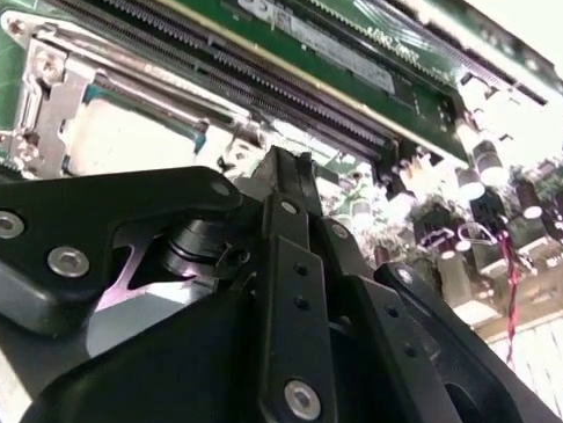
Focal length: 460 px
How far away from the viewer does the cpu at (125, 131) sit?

6.1 inches.

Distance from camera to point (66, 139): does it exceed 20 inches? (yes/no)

No.

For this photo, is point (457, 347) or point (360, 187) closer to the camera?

Point (457, 347).

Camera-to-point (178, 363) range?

2.6 inches.

